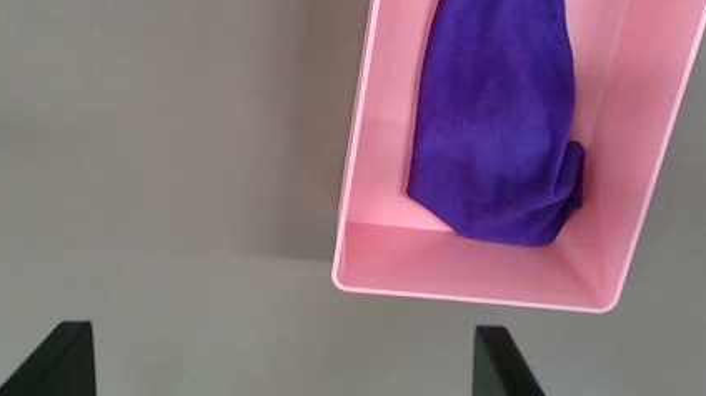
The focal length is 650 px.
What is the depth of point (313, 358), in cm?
65.9
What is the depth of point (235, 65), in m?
0.56
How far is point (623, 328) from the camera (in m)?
0.66
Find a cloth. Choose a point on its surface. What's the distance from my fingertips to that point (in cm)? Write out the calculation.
Where the fingertips would meet: at (291, 340), depth ~ 16.4 cm
Cloth: at (497, 103), depth ~ 56.0 cm
Forward = object depth - fingertip depth = 56.0 - 16.4 = 39.6 cm
Right of the fingertips ~ 15.2 cm
Down from the fingertips ~ -6.1 cm
Straight-line distance = sqrt(forward**2 + right**2 + down**2) = sqrt(39.6**2 + 15.2**2 + (-6.1)**2) = 42.9 cm
